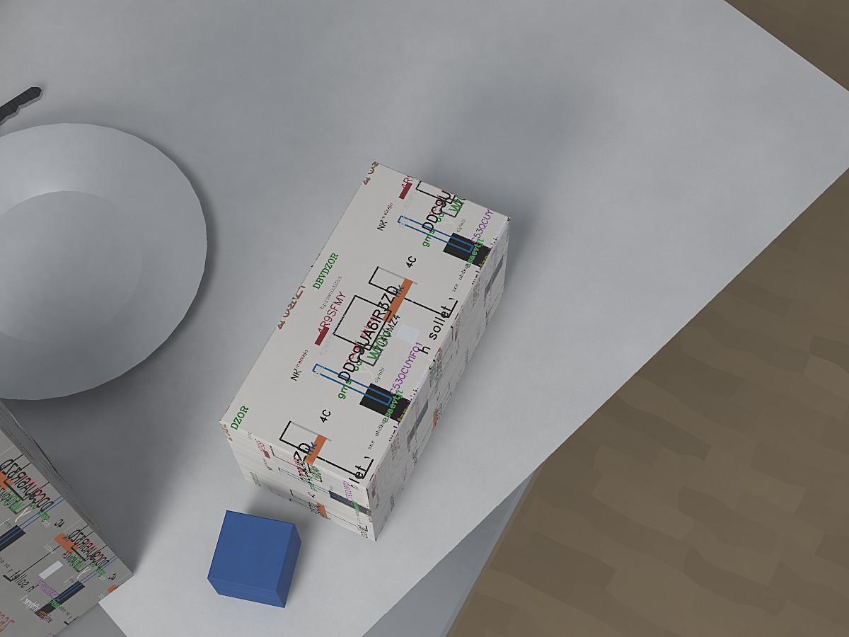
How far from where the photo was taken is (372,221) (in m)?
0.505

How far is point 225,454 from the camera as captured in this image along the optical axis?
539 mm

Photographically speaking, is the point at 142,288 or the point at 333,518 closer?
the point at 333,518

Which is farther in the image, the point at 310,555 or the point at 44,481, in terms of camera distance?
the point at 310,555

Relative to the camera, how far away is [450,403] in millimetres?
548

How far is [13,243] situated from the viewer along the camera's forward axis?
581mm

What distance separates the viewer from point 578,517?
148.4 cm

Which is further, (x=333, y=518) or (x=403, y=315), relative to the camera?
(x=333, y=518)

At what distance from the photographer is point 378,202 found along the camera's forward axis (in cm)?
50.9

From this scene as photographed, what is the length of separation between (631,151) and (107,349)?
267mm

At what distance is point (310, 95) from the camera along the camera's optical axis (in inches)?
24.45

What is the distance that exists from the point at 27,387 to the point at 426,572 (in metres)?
0.192

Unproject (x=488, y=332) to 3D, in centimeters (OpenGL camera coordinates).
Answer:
(2.9, -0.6, -56.3)

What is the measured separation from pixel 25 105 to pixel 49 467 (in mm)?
224

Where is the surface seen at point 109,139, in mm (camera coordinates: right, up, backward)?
(-152, 87, -594)

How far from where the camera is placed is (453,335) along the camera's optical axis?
1.621ft

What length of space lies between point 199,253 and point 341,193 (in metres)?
0.076
